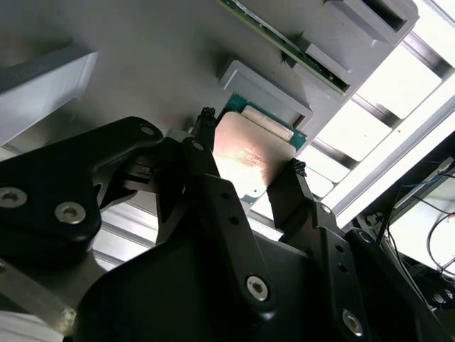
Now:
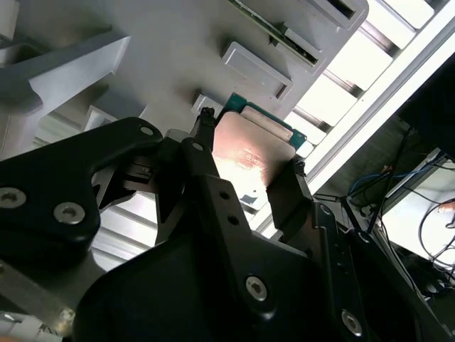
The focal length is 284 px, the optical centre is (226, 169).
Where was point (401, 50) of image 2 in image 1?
[453, 69]
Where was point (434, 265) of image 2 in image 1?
[442, 275]
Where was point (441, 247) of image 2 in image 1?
[450, 258]
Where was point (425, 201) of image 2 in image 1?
[434, 211]
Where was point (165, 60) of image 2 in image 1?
[145, 83]
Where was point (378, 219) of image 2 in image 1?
[385, 230]
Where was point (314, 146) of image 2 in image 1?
[334, 184]
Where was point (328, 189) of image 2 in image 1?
hidden
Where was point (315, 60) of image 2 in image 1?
[345, 86]
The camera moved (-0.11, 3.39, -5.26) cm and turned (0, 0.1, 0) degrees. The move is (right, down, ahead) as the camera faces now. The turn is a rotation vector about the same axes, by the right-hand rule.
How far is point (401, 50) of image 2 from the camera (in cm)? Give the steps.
Same point in image 1: (453, 69)
Lens distortion: small
Without the rotation = (453, 69) rotated by (0, -0.1, 0) degrees = (452, 69)
Shift in x = 452 - 401 = 51 px
Pixels from centre = 452 - 226 = 226 px
Depth = (focal length * move right - pixels from centre * move ahead) / shift = (284 * (-0.11) - 226 * (-5.26)) / 51 = (-31.24 - (-1188.76)) / 51 = 1157.52 / 51 = 22.7 cm
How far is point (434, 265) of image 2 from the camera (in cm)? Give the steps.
Same point in image 1: (442, 275)
Lens distortion: small
Without the rotation = (442, 275) rotated by (0, -0.1, 0) degrees = (441, 275)
Shift in y = 275 - 265 = 10 px
Pixels from centre = 275 - 169 = 106 px
Depth = (focal length * move down - pixels from centre * move ahead) / shift = (284 * 3.39 - 106 * (-5.26)) / 10 = (962.76 - (-557.56)) / 10 = 1520.32 / 10 = 152.0 cm
